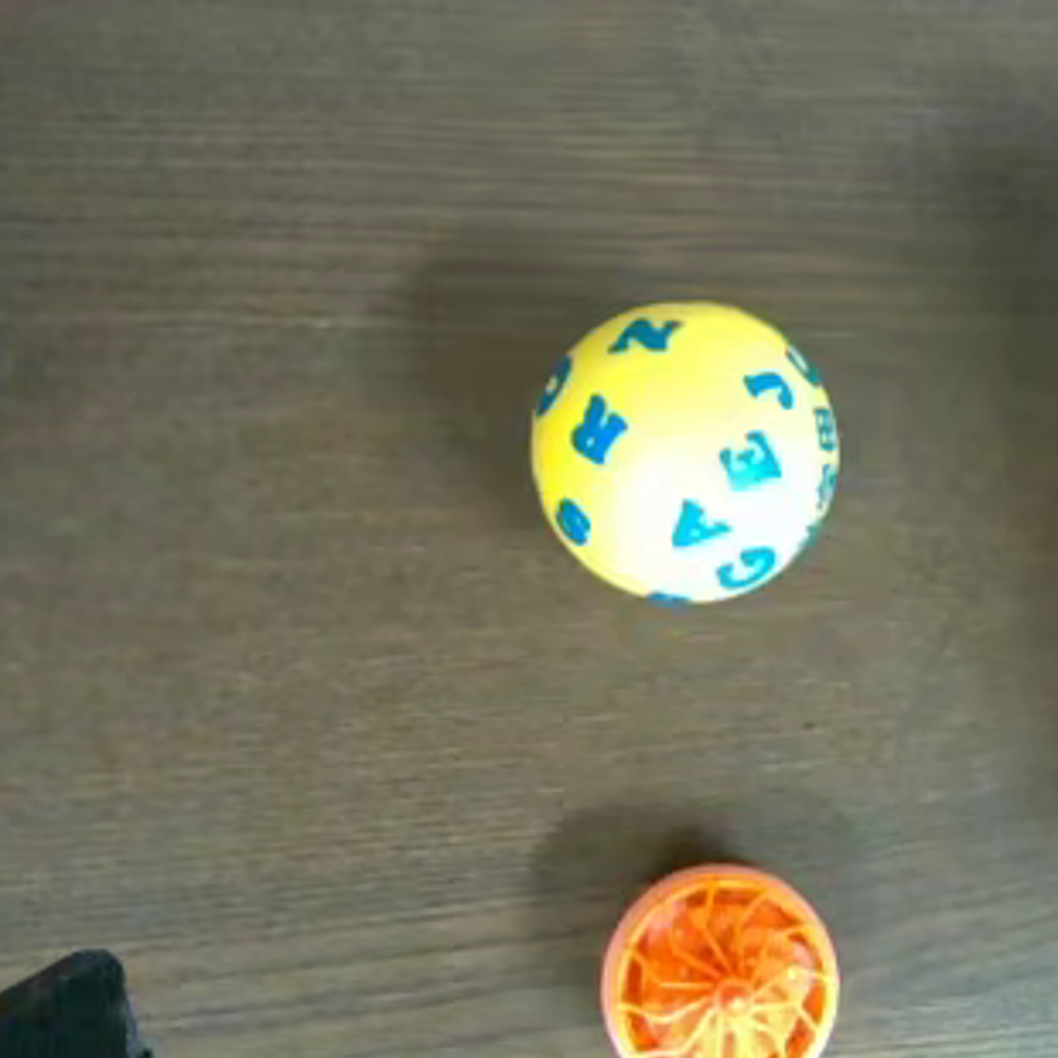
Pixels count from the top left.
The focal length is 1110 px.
Viewed upside down, would the yellow ball at pixel (684, 407) look higher in the photo than the orange disc at pixel (721, 967)? no
Sweeping upward from the bottom border of the picture, would the yellow ball at pixel (684, 407) be reached before the orange disc at pixel (721, 967)? no
To get the orange disc at pixel (721, 967) more centred, should the arm rotate the camera a bit left? no
If the orange disc at pixel (721, 967) were nudged away from the picture's centre line, which way would it travel, left or right? right
